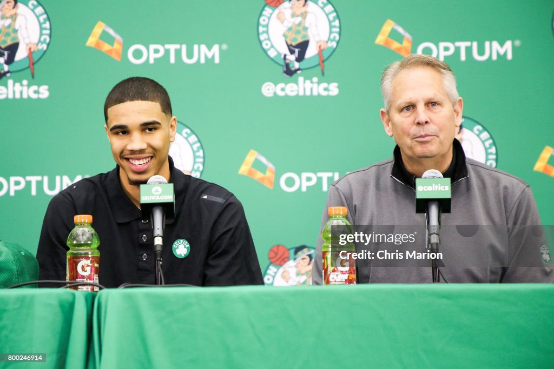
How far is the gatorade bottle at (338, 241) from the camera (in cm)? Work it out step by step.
Opposite edges: (337, 206), (339, 284)
True size across the line of sight ≈ 16.3 cm
Size in pixels = √((339 - 337)² + (284 - 206)²) = 78 px
Focal length ≈ 2590 px
Distance = focal length × true size / size in pixels = 2590 × 16.3 / 78 = 541.2 cm
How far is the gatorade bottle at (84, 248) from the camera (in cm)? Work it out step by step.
Opposite edges: (84, 214), (82, 290)
True size across the line of sight ≈ 16.2 cm
Size in pixels = √((84 - 82)² + (290 - 214)²) = 76 px
Distance = focal length × true size / size in pixels = 2590 × 16.2 / 76 = 552.1 cm
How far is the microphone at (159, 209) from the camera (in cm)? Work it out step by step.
Opposite edges: (157, 175), (157, 285)
True size across the line of sight ≈ 22.7 cm
Size in pixels = 285 - 175 = 110 px
Distance = focal length × true size / size in pixels = 2590 × 22.7 / 110 = 534.5 cm
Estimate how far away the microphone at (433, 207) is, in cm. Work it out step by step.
Opposite edges: (433, 169), (433, 282)
True size across the line of sight ≈ 23.1 cm
Size in pixels = 282 - 169 = 113 px
Distance = focal length × true size / size in pixels = 2590 × 23.1 / 113 = 529.5 cm
